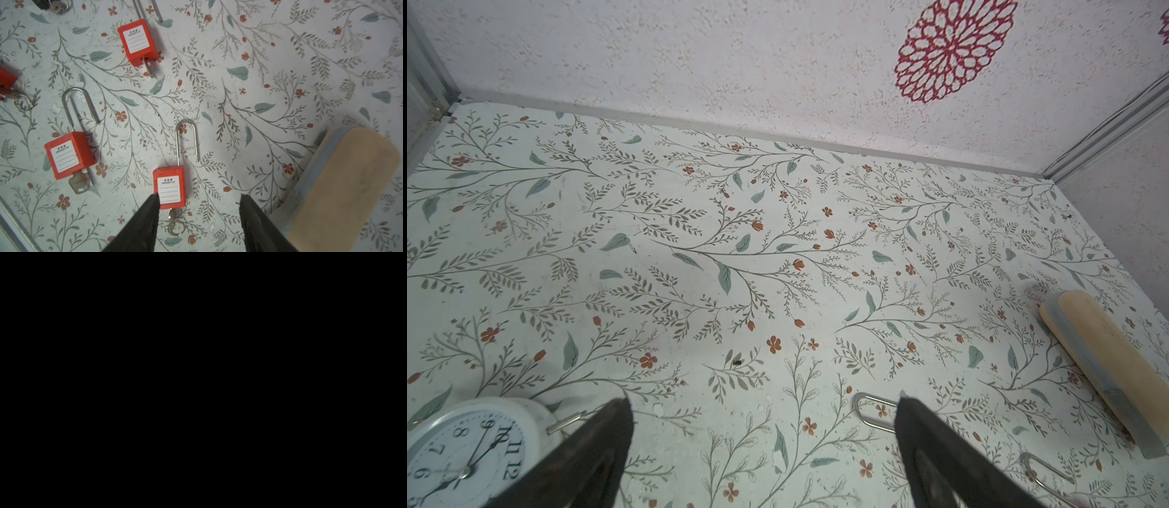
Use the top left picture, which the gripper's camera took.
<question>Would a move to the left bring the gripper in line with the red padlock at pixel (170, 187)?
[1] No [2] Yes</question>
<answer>2</answer>
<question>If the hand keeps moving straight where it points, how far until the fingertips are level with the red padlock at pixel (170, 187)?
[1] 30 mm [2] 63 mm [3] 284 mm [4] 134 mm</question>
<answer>2</answer>
